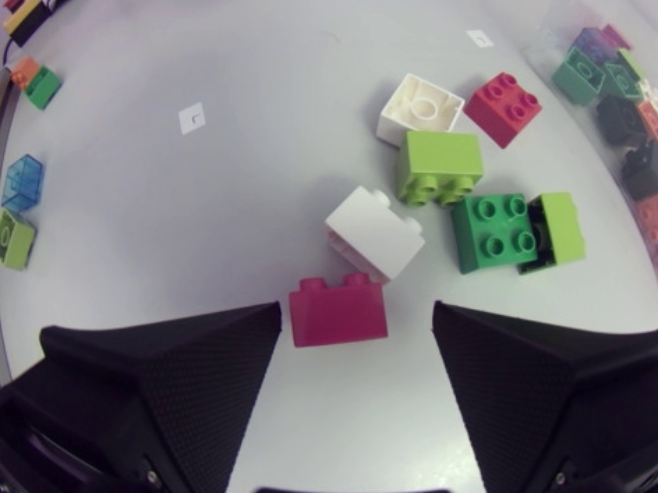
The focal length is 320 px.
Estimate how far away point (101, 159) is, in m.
0.145
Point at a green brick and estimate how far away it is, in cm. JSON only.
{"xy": [494, 231], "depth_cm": 12.7}
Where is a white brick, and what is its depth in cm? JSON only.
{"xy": [374, 233], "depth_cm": 11.1}
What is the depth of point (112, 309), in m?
0.123
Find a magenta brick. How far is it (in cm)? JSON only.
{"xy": [339, 312], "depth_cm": 10.2}
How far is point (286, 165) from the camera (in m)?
0.150
